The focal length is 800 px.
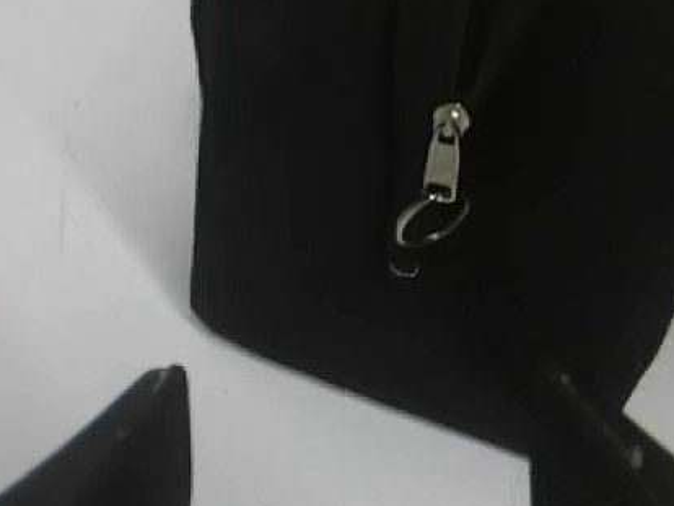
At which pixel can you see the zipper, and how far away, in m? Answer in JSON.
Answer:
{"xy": [438, 176], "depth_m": 0.214}

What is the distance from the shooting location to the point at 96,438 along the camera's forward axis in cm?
9.6

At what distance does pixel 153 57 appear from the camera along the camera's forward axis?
0.379m

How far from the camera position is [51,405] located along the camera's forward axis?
0.302 metres

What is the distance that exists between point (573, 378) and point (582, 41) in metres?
0.126

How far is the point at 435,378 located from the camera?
293 mm

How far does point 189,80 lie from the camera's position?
0.372 m

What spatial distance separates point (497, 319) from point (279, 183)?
82 millimetres

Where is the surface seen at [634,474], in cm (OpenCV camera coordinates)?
(3.2, 2.4, 8.7)

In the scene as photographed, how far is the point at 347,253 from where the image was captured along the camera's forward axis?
25.5cm

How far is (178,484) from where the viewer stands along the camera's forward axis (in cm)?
11.3

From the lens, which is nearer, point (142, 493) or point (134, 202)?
point (142, 493)

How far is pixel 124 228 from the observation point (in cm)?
33.7

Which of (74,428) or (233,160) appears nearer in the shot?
(233,160)

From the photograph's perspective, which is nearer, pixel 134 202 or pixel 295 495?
pixel 295 495

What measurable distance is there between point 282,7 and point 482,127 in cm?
5.8

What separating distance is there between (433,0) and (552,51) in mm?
29

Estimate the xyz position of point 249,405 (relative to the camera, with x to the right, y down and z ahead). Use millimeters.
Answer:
(-32, 57, 301)
